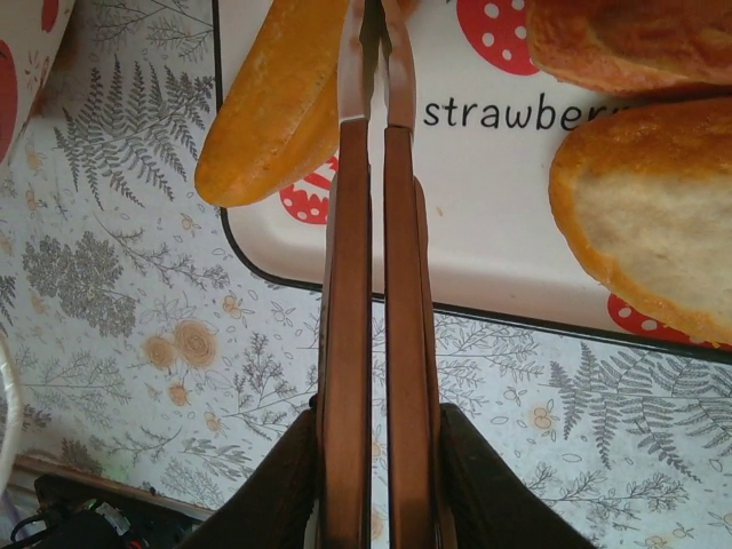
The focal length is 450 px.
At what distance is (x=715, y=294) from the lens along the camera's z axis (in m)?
0.160

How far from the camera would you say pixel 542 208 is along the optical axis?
22.5cm

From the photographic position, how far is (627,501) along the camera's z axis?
0.253 meters

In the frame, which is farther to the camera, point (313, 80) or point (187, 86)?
point (187, 86)

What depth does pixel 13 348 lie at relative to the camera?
43.4cm

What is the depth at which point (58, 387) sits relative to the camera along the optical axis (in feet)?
1.391

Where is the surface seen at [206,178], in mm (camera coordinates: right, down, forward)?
(-81, -50, 224)

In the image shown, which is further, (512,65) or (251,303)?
(251,303)

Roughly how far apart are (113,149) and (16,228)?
0.477 ft

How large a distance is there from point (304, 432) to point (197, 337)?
0.948 feet

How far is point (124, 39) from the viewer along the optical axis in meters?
0.293

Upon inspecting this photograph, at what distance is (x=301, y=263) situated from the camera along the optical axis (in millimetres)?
279

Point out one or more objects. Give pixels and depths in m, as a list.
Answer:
- long orange bread [276,103]: 0.201 m
- strawberry-print tray [503,195]: 0.230 m
- oval loaf [652,229]: 0.166 m

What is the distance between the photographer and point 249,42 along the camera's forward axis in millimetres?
250

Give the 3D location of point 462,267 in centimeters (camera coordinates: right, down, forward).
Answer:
(5.3, -0.7, 24.8)

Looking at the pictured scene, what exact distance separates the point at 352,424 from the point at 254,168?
16.6 cm

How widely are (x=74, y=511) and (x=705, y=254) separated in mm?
544

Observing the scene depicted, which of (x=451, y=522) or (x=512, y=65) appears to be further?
(x=512, y=65)
